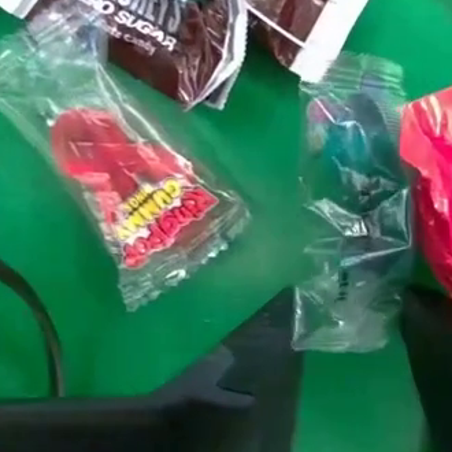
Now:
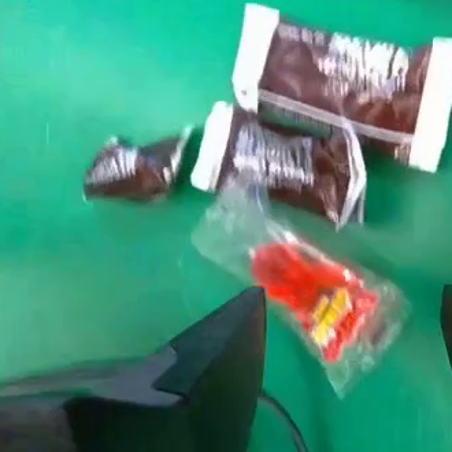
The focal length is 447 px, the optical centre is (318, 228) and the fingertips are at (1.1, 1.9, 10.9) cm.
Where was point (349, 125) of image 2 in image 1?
out of view
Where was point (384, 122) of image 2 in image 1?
[280, 11]
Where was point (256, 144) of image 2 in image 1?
out of view
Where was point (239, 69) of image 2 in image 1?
out of view
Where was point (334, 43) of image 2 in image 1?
out of view
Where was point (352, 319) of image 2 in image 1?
[175, 221]
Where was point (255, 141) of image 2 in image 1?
out of view
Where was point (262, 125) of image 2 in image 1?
out of view
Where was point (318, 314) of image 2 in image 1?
[131, 205]
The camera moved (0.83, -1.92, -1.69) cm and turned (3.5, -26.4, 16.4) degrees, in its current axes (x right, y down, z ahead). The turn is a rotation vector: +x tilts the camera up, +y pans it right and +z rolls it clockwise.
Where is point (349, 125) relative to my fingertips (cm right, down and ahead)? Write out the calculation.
Same point in image 1: out of view, so can't triangulate
Estimated depth ≈ 12.6 cm
Right of the camera = (x − centre x) × depth / focal length = (349 − 318) × 12.6 / 447 = 0.9 cm
Down from the camera = (y − centre y) × depth / focal length = (125 − 228) × 12.6 / 447 = -2.9 cm
Offset = (right, down, depth) − fingertips = (0.9, -2.9, 12.6) − (1.1, 1.9, 10.9) = (-0.2, -4.8, 1.7) cm
Would closing now pinch that exact spot? no
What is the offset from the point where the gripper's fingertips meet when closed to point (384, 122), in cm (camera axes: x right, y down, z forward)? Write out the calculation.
Same point in image 1: (280, 11)
Lens distortion: small
With the camera's turn undone = (280, 11) rotated by (-3.5, 26.4, -16.4) degrees = (430, 26)
Shift in y = 26 − 122 = -96 px
Pixels from centre = 26 − 228 = -202 px
Depth = (focal length × move down − pixels from centre × move ahead) / shift = (447 × (-1.92) − (-202) × (-1.69)) / (-96) = (-858.24 − 341.38) / (-96) = -1199.62 / (-96) = 12.5 cm
Right of the camera = (x − centre x) × depth / focal length = (384 − 318) × 12.5 / 447 = 1.8 cm
Down from the camera = (y − centre y) × depth / focal length = (122 − 228) × 12.5 / 447 = -3.0 cm
Offset = (right, down, depth) − fingertips = (1.8, -3.0, 12.5) − (1.1, 1.9, 10.9) = (0.7, -4.9, 1.6) cm
Would closing now pinch that exact spot? no
